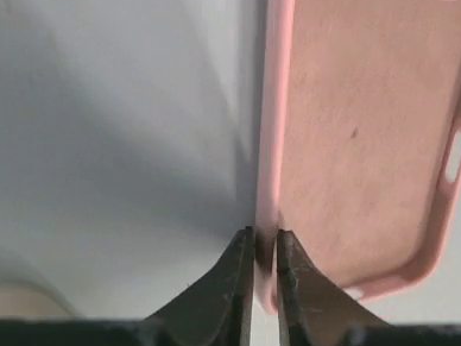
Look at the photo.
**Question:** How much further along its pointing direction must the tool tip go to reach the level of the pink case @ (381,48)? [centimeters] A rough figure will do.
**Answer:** 4 centimeters.

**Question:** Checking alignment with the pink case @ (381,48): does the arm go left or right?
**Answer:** Right.

